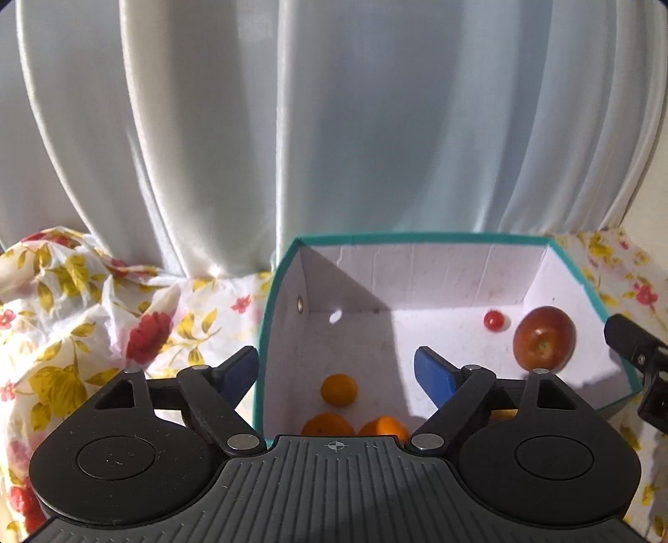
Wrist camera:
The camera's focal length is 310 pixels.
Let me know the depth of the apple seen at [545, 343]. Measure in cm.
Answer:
About 24.5 cm.
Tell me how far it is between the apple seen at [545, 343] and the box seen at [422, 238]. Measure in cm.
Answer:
Approximately 16.4 cm.
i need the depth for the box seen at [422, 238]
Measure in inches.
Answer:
Somewhere near 11.9 in.
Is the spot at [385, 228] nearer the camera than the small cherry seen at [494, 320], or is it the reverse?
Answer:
It's the small cherry seen at [494, 320].
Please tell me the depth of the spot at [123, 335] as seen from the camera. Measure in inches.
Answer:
12.1 in.
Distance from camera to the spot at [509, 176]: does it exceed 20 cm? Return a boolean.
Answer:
true
